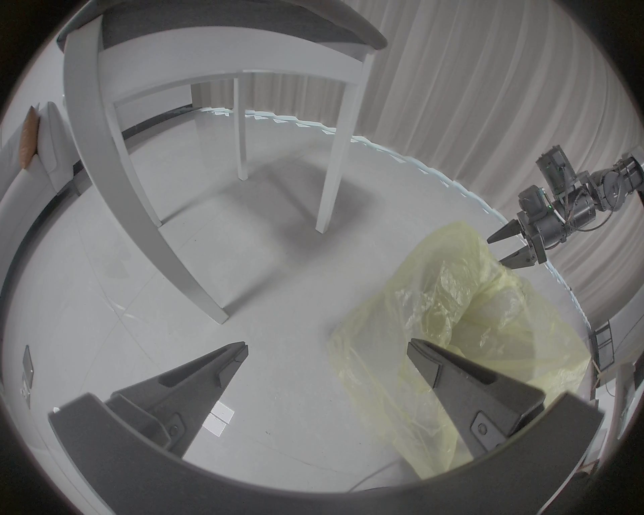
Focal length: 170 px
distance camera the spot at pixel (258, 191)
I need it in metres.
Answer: Maybe 0.551 metres.
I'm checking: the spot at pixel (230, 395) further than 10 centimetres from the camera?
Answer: yep
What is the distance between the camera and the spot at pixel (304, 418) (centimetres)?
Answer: Maybe 23.4 centimetres.
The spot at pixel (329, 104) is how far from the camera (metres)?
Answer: About 0.984 metres.
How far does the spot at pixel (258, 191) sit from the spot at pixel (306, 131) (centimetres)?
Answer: Around 82.7 centimetres, point to point.
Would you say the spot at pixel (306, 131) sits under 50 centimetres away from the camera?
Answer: nope
